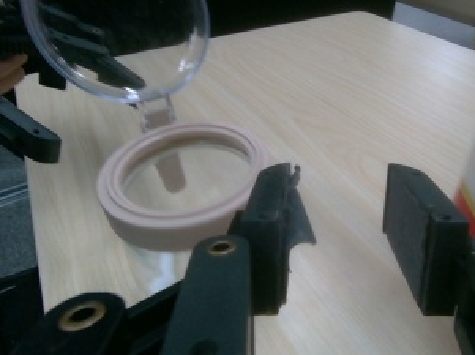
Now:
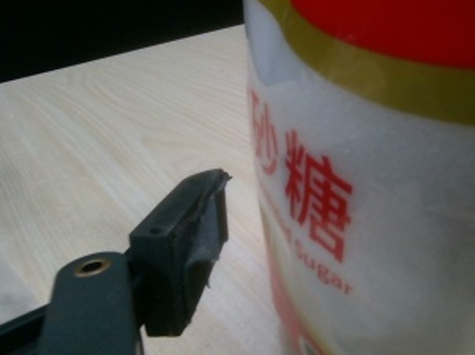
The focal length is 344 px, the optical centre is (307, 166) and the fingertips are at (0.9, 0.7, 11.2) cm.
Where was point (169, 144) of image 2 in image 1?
[318, 127]
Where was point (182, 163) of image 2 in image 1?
[334, 146]
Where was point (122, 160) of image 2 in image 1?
[284, 135]
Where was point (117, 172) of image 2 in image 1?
[283, 146]
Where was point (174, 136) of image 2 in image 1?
[320, 120]
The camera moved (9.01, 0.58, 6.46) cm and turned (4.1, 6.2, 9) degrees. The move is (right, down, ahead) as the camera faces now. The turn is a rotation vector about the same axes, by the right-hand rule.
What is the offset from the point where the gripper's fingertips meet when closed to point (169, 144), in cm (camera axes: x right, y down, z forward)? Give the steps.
Same point in image 1: (318, 127)
Lens distortion: small
Without the rotation = (318, 127) rotated by (-4.1, -6.2, -9) degrees = (277, 153)
Parallax in x = 277 - 169 = 108 px
Pixels from centre = 277 - 307 = -30 px
Depth = (focal length × move right - pixels from centre × move ahead) / parallax = (344 × 9.01 - (-30) × 6.46) / 108 = (3099.44 - (-193.8)) / 108 = 3293.24 / 108 = 30.5 cm
Right of the camera = (x - centre x) × depth / focal length = (169 - 307) × 30.5 / 344 = -12.2 cm
Down from the camera = (y - centre y) × depth / focal length = (144 - 166) × 30.5 / 344 = -2.0 cm
Offset = (right, down, depth) - fingertips = (-12.2, -2.0, 30.5) - (0.9, 0.7, 11.2) = (-13.1, -2.7, 19.3) cm
Between the fingers? no
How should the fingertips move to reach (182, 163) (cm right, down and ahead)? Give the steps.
Same point in image 1: (334, 146)
Lens distortion: small
Without the rotation = (334, 146) rotated by (-4.1, -6.2, -9) degrees = (295, 170)
Parallax in x = 295 - 182 = 113 px
Pixels from centre = 295 - 307 = -12 px
Depth = (focal length × move right - pixels from centre × move ahead) / parallax = (344 × 9.01 - (-12) × 6.46) / 113 = (3099.44 - (-77.52)) / 113 = 3176.96 / 113 = 28.1 cm
Right of the camera = (x - centre x) × depth / focal length = (182 - 307) × 28.1 / 344 = -10.2 cm
Down from the camera = (y - centre y) × depth / focal length = (163 - 166) × 28.1 / 344 = -0.2 cm
Offset = (right, down, depth) - fingertips = (-10.2, -0.2, 28.1) - (0.9, 0.7, 11.2) = (-11.1, -0.9, 16.9) cm
Between the fingers? no
